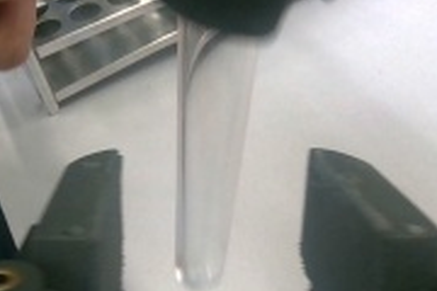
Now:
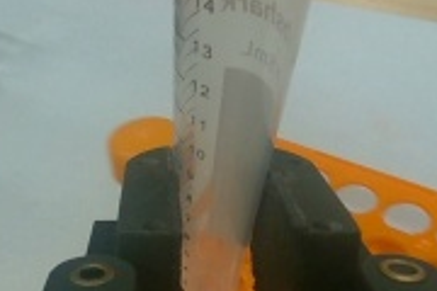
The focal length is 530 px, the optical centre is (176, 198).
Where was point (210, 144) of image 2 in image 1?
moved
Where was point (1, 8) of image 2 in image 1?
out of view
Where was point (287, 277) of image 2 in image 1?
on the gripper
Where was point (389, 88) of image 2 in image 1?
out of view
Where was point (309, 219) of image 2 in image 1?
on the gripper
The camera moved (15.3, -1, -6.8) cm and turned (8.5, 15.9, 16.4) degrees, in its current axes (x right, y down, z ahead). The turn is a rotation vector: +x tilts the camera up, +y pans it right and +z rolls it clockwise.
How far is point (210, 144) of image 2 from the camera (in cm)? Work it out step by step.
Same point in image 1: it moved, so can't triangulate
Depth ≈ 8.0 cm
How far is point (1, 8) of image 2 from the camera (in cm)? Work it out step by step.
Same point in image 1: out of view, so can't triangulate
Depth ≈ 54.9 cm
